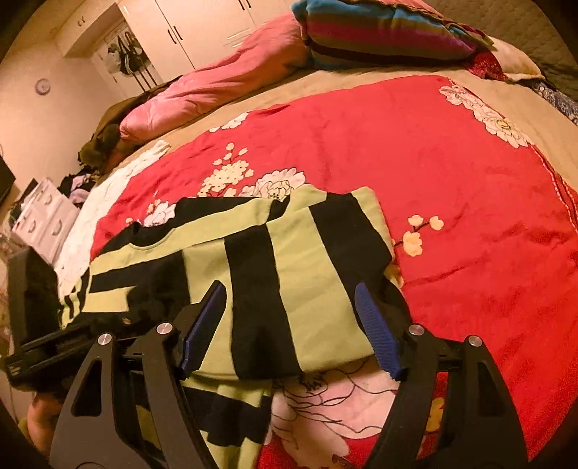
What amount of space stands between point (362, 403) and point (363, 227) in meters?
0.137

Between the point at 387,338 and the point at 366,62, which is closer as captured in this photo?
the point at 387,338

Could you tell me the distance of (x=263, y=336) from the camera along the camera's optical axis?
0.465 feet

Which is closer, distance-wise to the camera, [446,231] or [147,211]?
[446,231]

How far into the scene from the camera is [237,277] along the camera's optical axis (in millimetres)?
179

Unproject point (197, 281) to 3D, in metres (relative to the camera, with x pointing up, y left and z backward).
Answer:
(-0.047, 0.084, -0.188)

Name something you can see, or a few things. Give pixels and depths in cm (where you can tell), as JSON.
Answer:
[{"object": "striped pillow", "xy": [379, 32]}, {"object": "pink quilt", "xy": [224, 75], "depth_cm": 58.8}, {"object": "red flowered bedspread", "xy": [433, 173], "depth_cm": 20.5}]

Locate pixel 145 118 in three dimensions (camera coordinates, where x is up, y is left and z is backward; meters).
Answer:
(0.469, 0.603, -0.707)

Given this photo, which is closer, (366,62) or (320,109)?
(320,109)

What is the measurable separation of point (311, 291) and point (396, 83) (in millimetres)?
457

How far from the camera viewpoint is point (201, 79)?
0.623 m

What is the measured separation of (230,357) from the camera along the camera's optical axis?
13.7 centimetres

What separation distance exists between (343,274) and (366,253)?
0.96 inches

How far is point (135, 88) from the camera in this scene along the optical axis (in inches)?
84.99

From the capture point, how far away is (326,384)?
125 millimetres

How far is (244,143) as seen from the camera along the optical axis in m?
0.375

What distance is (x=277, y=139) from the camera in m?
0.346

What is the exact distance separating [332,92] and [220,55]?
227.8 centimetres
